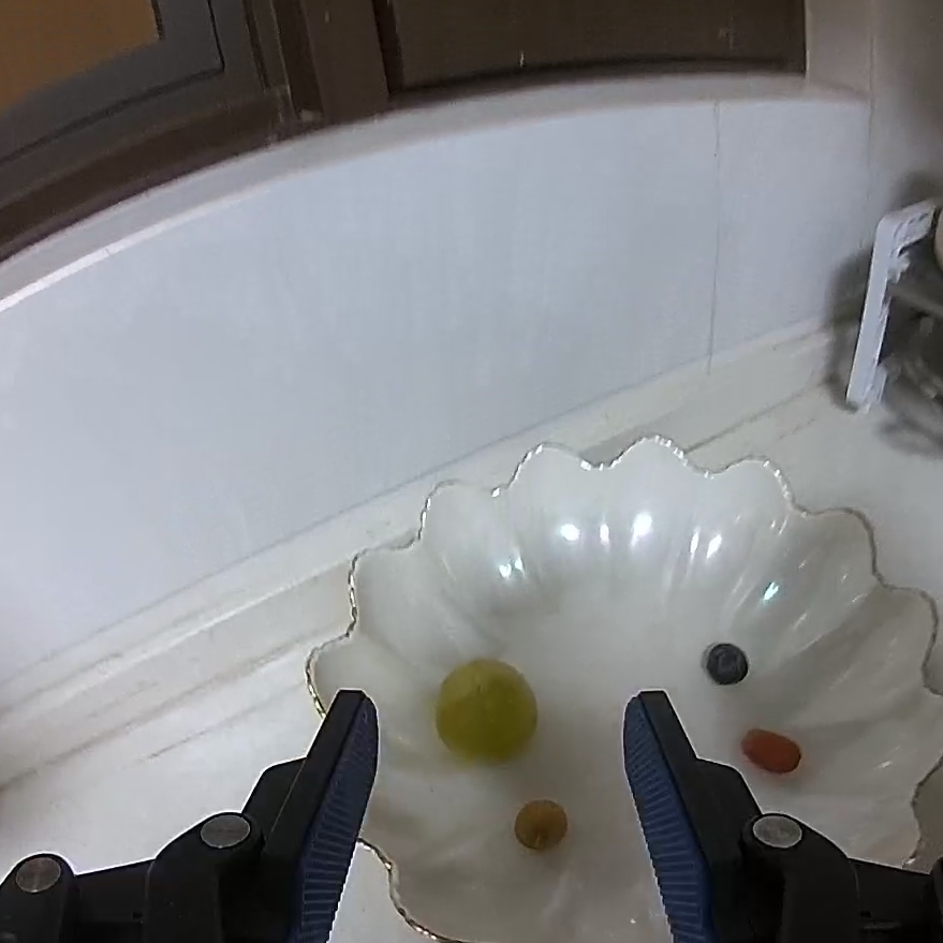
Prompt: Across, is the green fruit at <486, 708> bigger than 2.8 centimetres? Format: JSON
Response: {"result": true}

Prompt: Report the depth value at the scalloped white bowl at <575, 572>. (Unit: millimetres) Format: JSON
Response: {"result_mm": 366}

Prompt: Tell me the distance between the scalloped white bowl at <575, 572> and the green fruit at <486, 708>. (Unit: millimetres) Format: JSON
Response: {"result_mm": 111}

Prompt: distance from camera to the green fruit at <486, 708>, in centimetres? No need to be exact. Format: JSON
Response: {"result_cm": 28}

